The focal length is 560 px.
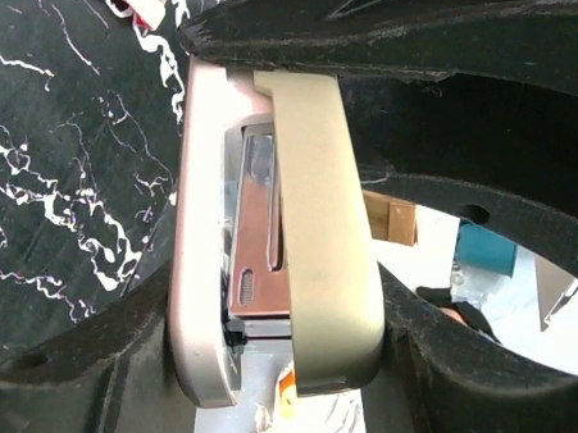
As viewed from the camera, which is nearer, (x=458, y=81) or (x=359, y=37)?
(x=359, y=37)

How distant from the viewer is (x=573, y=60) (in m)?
0.112

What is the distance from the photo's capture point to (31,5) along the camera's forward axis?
0.913 ft

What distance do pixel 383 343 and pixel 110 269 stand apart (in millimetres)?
334

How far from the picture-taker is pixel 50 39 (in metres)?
0.295

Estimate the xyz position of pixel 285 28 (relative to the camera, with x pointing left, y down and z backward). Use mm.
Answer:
(1, -45, -131)

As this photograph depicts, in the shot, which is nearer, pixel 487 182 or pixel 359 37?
pixel 359 37

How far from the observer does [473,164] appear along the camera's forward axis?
15.3 centimetres

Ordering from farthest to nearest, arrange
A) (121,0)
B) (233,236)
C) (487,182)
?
(121,0)
(487,182)
(233,236)

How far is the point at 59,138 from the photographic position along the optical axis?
12.40 inches

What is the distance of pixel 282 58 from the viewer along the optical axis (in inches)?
5.10

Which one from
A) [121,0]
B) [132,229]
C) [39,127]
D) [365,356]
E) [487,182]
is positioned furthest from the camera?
[132,229]

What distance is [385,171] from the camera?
0.502 ft

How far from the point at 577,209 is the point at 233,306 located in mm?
94

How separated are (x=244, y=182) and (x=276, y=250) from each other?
0.020m

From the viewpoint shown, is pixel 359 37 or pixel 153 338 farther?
pixel 359 37

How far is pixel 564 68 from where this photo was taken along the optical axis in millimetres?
113

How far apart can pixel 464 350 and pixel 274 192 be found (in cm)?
5.3

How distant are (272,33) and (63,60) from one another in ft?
0.721

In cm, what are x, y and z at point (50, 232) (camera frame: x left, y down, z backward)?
(13.9, 0.9, -32.3)

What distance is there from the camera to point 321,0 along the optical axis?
137mm

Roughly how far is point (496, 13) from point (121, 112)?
0.970 feet

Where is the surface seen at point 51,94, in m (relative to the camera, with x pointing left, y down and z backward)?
(0.131, -0.068, -0.303)
